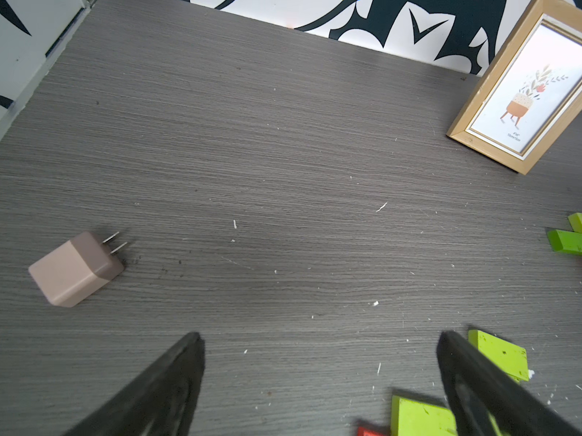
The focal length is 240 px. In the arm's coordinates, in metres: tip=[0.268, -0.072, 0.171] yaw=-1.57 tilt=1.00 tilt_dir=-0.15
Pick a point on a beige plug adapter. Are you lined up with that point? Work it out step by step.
Beige plug adapter: at (81, 265)
Where the gripper would land if lowered vertically: (279, 353)
Gap right in the picture ≈ -0.169 m
Gap up in the picture ≈ 0.058 m
Picture right, in the arm's axes = (cos(yaw), sin(yaw)) = (cos(-1.57), sin(-1.57)) = (0.001, -1.000)
Picture up, in the arm's axes = (-sin(yaw), cos(yaw)) = (1.000, 0.001)
Move = gap right · picture right + gap up · picture up = -0.169 · (0.001, -1.000) + 0.058 · (1.000, 0.001) = (0.058, 0.169) m
Goal = tip + move = (0.268, -0.072) + (0.058, 0.169) = (0.326, 0.097) m
Length of the move = √(0.058² + 0.169²) = 0.179 m
Lined up (within 0.02 m)? 0.179 ≥ 0.02, so no
